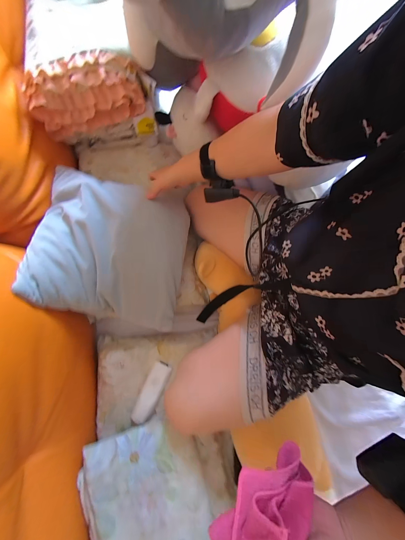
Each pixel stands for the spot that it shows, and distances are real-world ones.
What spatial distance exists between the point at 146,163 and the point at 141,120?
0.111m

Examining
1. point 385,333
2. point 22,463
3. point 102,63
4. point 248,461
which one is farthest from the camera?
point 248,461

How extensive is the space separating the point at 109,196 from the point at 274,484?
596mm

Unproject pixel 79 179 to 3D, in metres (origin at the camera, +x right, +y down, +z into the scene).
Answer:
(-0.310, -0.227, 0.488)

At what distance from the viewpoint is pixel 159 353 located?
0.524 metres

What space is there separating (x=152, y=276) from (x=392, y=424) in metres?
0.798

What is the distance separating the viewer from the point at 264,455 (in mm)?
551

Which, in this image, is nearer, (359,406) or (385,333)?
(385,333)

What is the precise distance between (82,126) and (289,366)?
2.500 ft

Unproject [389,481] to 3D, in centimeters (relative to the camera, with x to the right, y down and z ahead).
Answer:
(22.0, 24.9, 22.8)

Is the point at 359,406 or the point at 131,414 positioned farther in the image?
the point at 359,406

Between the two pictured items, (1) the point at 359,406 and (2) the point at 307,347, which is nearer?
(2) the point at 307,347

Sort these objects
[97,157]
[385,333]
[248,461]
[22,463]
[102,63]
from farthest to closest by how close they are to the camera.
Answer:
1. [97,157]
2. [248,461]
3. [102,63]
4. [22,463]
5. [385,333]

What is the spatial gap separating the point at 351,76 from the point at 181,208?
406 mm

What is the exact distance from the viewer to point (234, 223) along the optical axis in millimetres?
579

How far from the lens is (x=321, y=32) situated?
26.9 cm

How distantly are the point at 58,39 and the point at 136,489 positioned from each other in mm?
1123

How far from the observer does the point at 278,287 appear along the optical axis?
0.371 meters

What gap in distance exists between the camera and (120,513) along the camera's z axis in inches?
15.87

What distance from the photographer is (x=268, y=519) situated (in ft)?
0.679

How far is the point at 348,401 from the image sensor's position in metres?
0.596

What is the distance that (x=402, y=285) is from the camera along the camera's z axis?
178mm

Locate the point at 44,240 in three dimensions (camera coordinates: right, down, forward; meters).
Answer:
(-0.349, -0.065, 0.429)
